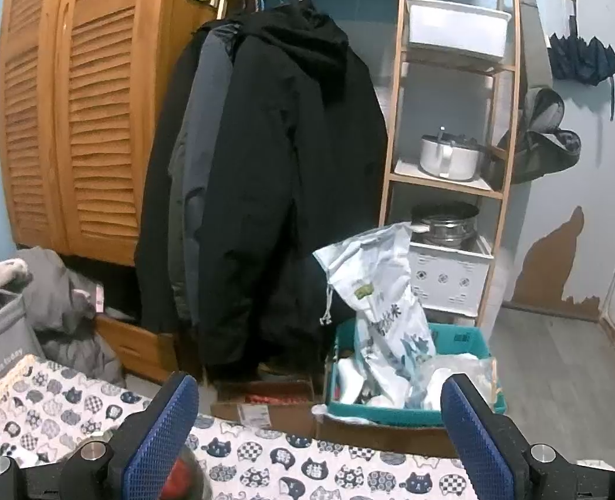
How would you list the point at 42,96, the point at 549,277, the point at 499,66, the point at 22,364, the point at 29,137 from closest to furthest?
the point at 22,364
the point at 499,66
the point at 42,96
the point at 29,137
the point at 549,277

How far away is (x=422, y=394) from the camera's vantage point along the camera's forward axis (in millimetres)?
630

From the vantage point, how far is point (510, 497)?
0.056m

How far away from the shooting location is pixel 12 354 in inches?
22.16

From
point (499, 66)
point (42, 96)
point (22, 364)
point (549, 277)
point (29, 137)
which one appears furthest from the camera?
point (549, 277)

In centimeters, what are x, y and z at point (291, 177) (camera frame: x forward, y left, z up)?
(68.3, 3.1, 13.9)

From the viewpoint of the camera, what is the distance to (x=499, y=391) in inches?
22.13

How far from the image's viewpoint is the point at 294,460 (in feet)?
1.492

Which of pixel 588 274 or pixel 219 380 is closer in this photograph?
pixel 219 380

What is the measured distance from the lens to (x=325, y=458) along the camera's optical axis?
462 mm

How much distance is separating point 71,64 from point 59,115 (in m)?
0.147

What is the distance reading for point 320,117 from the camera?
697mm

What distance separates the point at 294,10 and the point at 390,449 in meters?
0.919

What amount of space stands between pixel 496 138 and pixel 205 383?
46.11 inches

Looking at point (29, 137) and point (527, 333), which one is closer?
point (29, 137)

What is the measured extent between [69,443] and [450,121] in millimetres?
1226

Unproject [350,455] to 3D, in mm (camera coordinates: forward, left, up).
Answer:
(464, -62, -297)

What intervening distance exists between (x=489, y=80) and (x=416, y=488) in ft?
3.500

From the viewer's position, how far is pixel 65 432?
1.520 feet

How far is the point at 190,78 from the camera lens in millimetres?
686

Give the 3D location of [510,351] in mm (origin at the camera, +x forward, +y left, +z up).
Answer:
(1328, -866, -417)

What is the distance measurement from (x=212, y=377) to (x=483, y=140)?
1.097 meters

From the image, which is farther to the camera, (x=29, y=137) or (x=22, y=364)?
(x=29, y=137)
